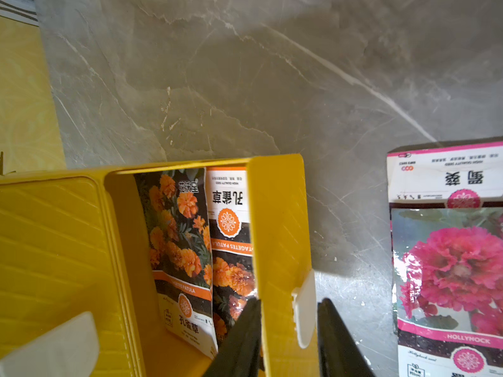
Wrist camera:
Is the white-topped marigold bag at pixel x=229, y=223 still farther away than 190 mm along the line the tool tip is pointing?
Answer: no
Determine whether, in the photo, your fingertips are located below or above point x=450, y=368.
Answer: The fingertips appear above point x=450, y=368 in the photo.
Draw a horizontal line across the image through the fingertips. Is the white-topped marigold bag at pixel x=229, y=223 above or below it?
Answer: In the image, the white-topped marigold bag at pixel x=229, y=223 is above the fingertips.
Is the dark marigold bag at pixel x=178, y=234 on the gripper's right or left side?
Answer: I'd say left.
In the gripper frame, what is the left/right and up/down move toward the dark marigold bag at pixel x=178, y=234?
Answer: It's 10.5 cm left and 4.4 cm down.
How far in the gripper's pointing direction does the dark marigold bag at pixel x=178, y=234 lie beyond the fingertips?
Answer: Something like 10.6 cm.
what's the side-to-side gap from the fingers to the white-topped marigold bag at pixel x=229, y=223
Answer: It comes to 4.7 cm left.
